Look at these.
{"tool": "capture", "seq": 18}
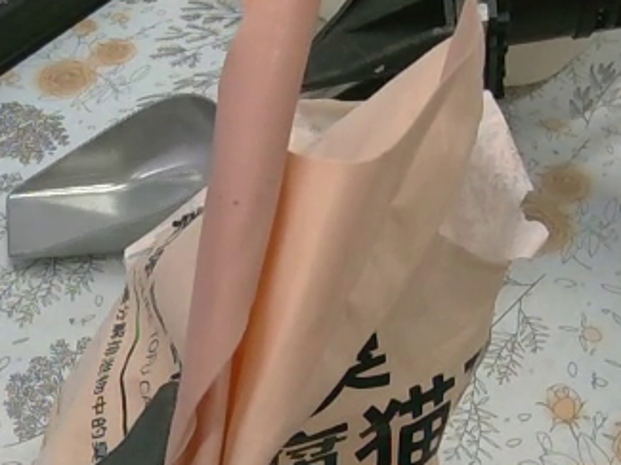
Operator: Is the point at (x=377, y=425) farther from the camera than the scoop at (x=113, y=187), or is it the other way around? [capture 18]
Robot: The scoop at (x=113, y=187)
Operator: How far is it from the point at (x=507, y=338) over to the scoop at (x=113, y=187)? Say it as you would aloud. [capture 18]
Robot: Nine inches
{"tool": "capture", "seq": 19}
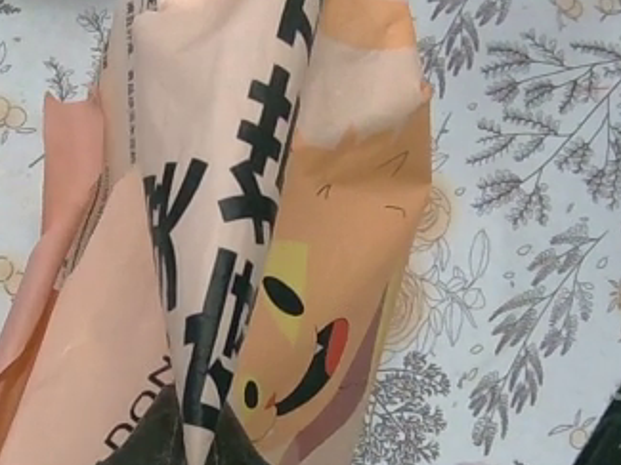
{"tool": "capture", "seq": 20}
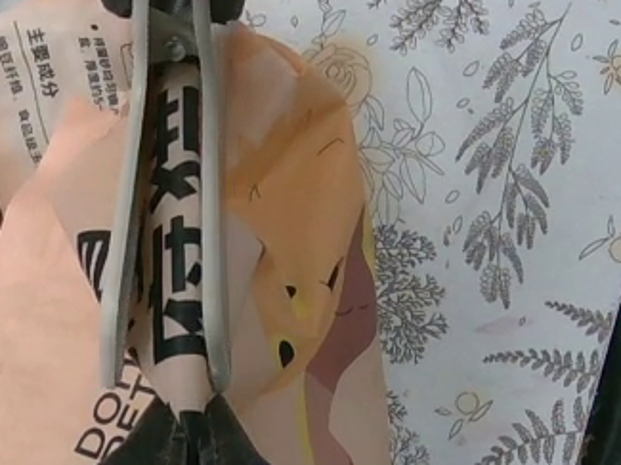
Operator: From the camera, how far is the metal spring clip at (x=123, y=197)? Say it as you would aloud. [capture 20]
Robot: Five inches
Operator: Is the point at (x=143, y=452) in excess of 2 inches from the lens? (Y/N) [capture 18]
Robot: Y
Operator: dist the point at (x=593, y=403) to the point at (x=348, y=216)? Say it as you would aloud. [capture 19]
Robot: Seven inches
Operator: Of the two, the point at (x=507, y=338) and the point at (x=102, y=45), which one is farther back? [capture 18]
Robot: The point at (x=102, y=45)
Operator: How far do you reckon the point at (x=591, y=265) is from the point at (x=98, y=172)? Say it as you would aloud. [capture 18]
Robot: Eleven inches
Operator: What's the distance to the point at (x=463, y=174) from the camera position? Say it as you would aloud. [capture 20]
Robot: Eleven inches
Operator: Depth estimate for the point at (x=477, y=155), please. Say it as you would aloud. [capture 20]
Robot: Eleven inches
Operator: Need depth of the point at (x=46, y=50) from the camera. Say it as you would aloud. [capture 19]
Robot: Eleven inches
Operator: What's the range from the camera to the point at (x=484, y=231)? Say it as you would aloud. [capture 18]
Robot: Seven inches
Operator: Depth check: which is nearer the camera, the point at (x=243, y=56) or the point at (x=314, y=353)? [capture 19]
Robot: The point at (x=243, y=56)
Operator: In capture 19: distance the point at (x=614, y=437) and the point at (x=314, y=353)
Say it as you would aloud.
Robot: Eight inches
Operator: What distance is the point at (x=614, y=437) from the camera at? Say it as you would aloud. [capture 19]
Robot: Thirteen inches
